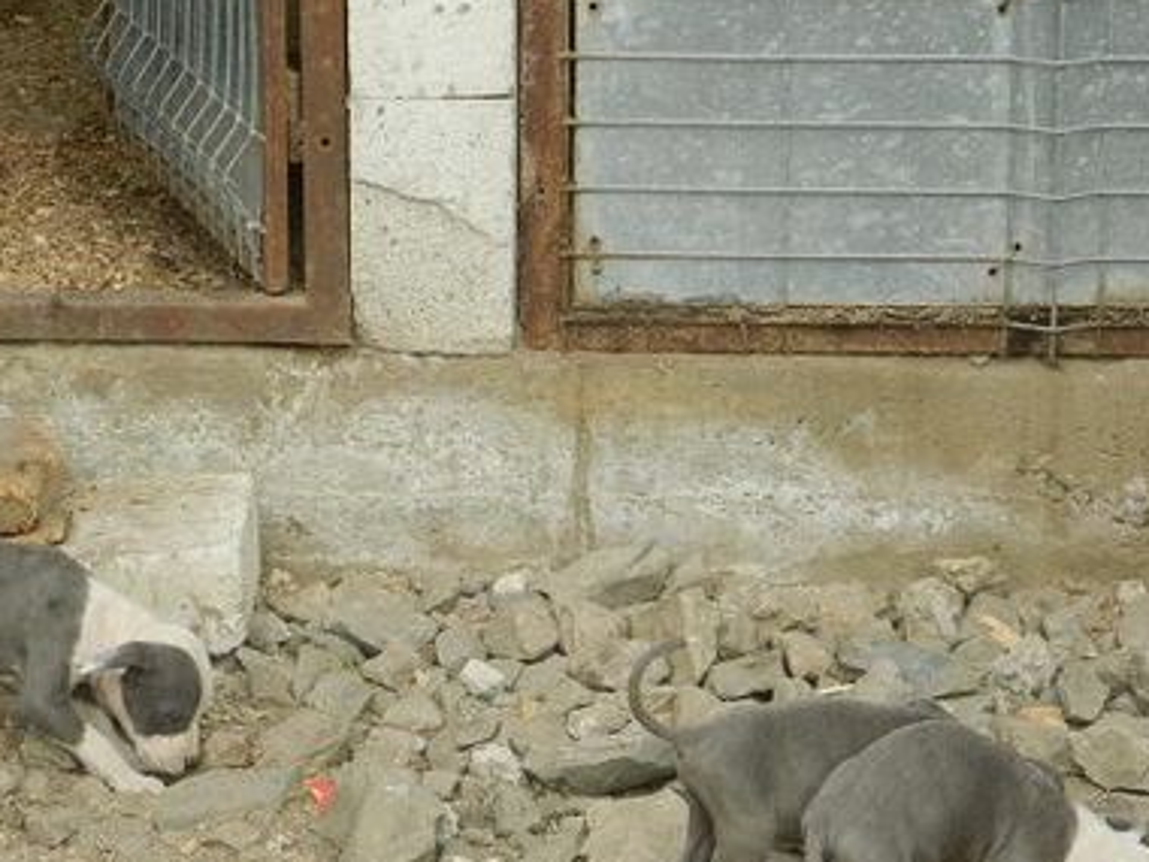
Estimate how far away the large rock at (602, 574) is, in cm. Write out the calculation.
Edges: (545, 583), (673, 570)
Physical span ≈ 32.8 cm
Span in pixels = √((673 - 545)² + (583 - 570)²) = 129 px
Focal length ≈ 3520 px
Depth = focal length · physical span / span in pixels = 3520 · 32.8 / 129 = 895.0 cm
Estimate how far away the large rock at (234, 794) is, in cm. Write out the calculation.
Edges: (151, 810), (300, 777)
Physical span ≈ 35.0 cm
Span in pixels = √((300 - 151)² + (810 - 777)²) = 153 px
Depth = focal length · physical span / span in pixels = 3520 · 35.0 / 153 = 805.2 cm
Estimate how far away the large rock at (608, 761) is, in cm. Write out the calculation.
Edges: (526, 774), (675, 757)
Physical span ≈ 34.3 cm
Span in pixels = √((675 - 526)² + (774 - 757)²) = 150 px
Depth = focal length · physical span / span in pixels = 3520 · 34.3 / 150 = 804.9 cm
